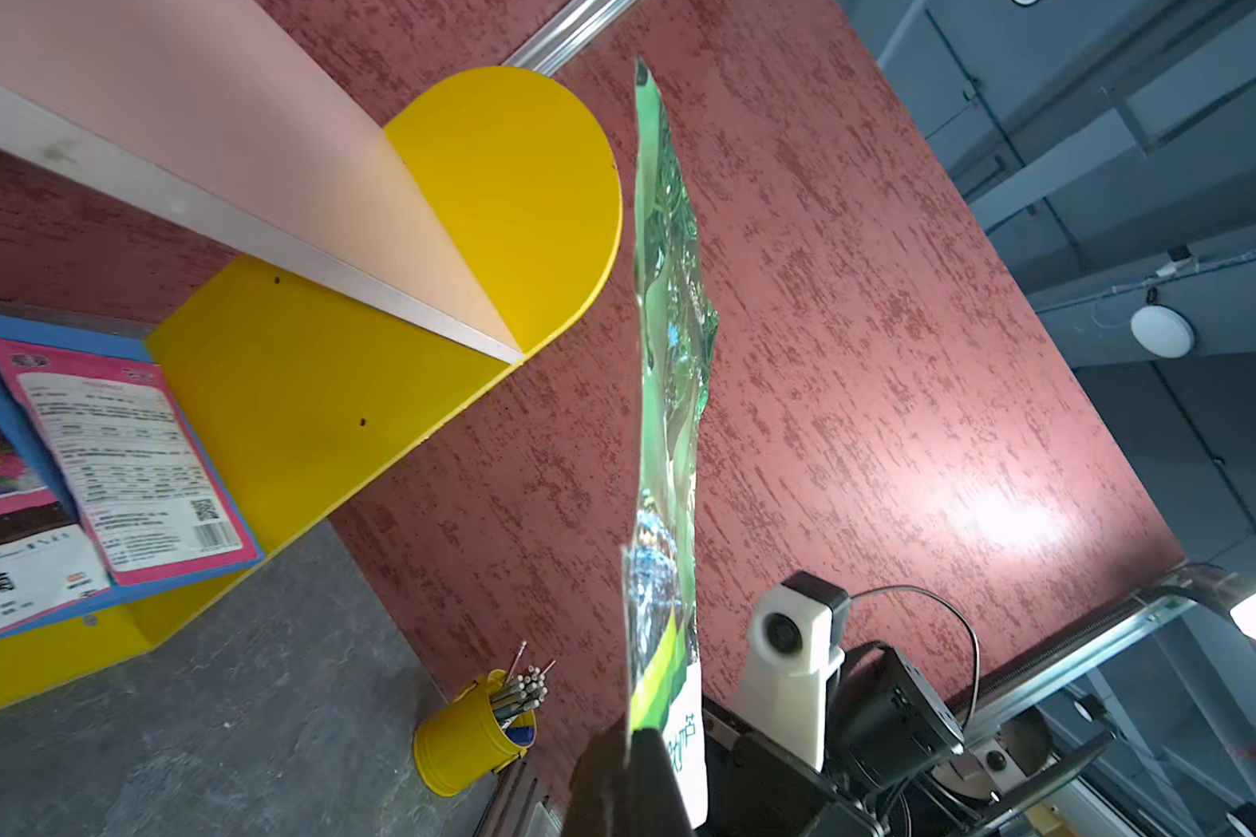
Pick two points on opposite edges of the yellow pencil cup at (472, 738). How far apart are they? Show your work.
True size ≈ 9.2 cm
Opposite edges: (448, 705), (497, 771)
Size in the image = √((497 − 448)² + (771 − 705)²) = 82 px
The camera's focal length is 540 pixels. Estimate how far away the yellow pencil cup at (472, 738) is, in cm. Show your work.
Depth = focal length × true size ÷ size in the image = 540 × 9.2 ÷ 82 = 60.6 cm
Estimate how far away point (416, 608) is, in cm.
81.5
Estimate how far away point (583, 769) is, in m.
0.083
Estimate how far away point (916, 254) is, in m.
0.713
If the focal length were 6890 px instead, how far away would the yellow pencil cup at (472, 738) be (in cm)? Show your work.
Depth = focal length × true size ÷ size in the image = 6890 × 9.2 ÷ 82 = 773.0 cm
